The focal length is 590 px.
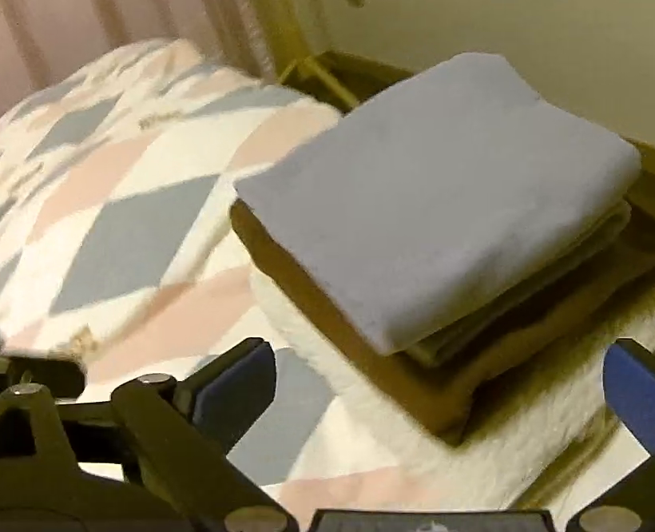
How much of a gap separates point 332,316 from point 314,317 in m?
0.024

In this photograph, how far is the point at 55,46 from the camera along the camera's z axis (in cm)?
171.0

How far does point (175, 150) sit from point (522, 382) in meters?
0.505

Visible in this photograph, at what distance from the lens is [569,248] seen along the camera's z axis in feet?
0.965

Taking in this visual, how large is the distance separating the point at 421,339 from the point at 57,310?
45.1 cm

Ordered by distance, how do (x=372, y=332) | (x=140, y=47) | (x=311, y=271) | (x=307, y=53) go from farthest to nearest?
1. (x=307, y=53)
2. (x=140, y=47)
3. (x=311, y=271)
4. (x=372, y=332)

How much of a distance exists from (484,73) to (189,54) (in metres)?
0.823

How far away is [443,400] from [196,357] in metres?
0.256

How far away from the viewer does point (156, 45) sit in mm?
1238

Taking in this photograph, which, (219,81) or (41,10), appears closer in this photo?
(219,81)

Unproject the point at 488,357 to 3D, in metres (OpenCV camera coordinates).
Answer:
(0.076, 0.045, 0.280)

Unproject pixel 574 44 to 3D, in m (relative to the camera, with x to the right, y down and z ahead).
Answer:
(0.613, -0.559, 1.340)

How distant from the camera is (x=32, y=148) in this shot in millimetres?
1030

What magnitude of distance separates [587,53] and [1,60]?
1740 mm

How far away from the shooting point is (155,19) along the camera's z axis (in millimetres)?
1889

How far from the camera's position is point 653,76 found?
1194mm

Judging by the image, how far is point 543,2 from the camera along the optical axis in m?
1.340

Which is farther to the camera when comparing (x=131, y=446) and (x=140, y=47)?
(x=140, y=47)

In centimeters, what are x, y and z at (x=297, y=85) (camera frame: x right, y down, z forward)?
(-12.3, -66.7, 215.9)

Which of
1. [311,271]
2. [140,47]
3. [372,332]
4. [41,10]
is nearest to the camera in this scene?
[372,332]

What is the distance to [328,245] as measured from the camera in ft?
1.041

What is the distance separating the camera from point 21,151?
1050 millimetres

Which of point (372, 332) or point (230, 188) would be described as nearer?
point (372, 332)
